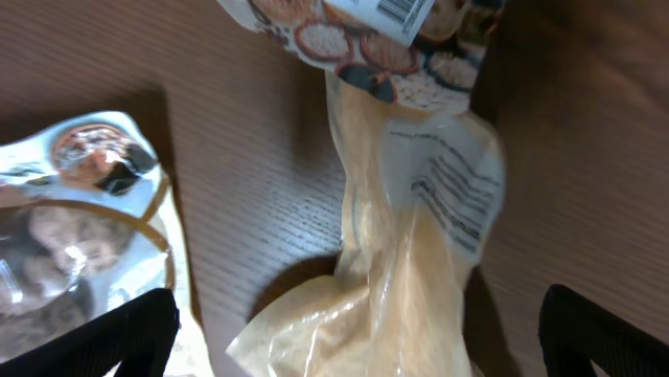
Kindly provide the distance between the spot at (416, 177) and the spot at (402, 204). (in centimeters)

approx. 1.1 centimeters

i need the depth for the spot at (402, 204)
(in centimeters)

approx. 11.8 centimeters

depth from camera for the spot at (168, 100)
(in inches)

approx. 6.6 inches

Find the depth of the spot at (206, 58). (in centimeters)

approx. 16.2 centimeters

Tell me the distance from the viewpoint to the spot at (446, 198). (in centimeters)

approx. 10.9 centimeters

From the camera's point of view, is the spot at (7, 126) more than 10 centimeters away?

yes

